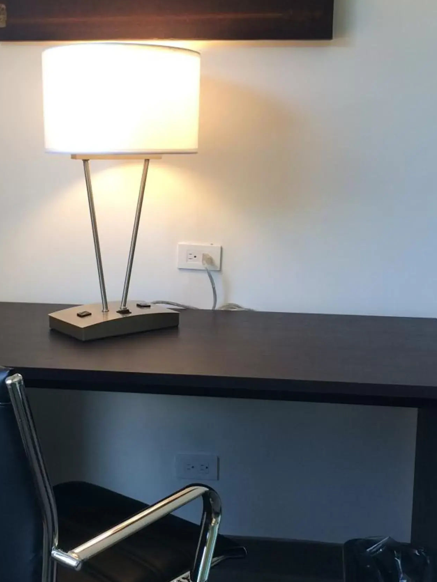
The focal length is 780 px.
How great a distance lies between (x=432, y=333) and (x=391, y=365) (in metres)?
0.30

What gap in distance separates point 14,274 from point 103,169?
385 millimetres

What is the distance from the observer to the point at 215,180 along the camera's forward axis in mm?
2053

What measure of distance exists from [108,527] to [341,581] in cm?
94

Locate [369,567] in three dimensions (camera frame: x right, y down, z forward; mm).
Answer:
(330, 609, 1800)

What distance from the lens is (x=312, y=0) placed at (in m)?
1.92

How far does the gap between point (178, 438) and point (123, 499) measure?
544 mm

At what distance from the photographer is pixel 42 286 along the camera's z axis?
2124mm

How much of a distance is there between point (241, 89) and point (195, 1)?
0.25 m

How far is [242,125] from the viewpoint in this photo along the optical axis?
79.6 inches

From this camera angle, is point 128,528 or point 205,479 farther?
point 205,479

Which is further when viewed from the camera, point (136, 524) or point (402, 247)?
point (402, 247)

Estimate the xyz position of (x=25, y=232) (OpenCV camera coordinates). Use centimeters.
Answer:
(-53, -16, 209)

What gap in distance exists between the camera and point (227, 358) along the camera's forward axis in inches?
66.5

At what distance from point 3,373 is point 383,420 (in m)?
1.33

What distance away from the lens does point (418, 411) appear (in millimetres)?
2125

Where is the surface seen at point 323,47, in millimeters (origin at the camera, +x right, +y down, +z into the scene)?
(265, -616, 1975)

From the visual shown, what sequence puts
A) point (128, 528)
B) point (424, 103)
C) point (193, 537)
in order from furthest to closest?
1. point (424, 103)
2. point (193, 537)
3. point (128, 528)

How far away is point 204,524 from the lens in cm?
144

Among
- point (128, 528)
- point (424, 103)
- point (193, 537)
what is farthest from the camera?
point (424, 103)

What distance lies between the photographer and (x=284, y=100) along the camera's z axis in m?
2.01

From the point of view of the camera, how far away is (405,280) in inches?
81.9

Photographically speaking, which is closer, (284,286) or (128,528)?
(128,528)
